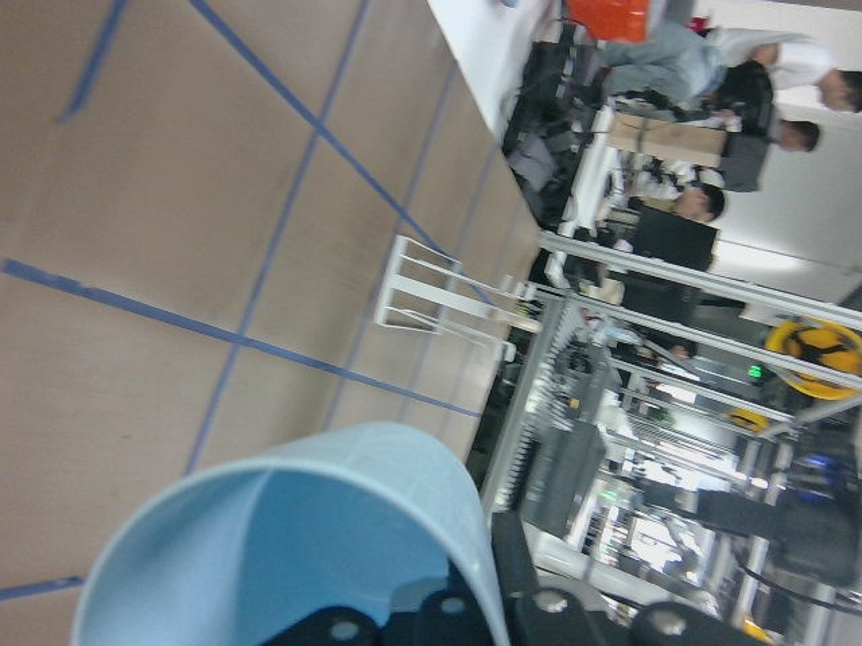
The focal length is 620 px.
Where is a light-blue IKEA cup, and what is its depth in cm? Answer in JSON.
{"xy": [352, 514], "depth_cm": 20.0}
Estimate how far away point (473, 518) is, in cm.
13.9
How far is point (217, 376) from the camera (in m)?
0.63
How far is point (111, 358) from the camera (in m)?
0.51
